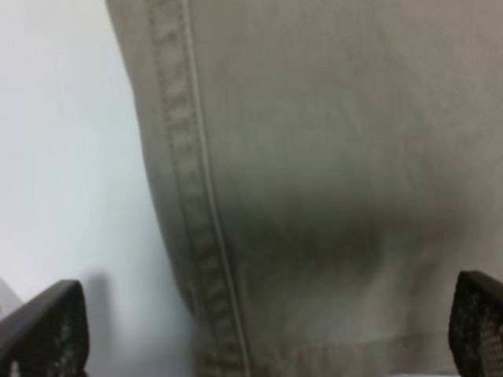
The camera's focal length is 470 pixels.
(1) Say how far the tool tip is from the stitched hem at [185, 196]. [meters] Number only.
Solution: 0.036
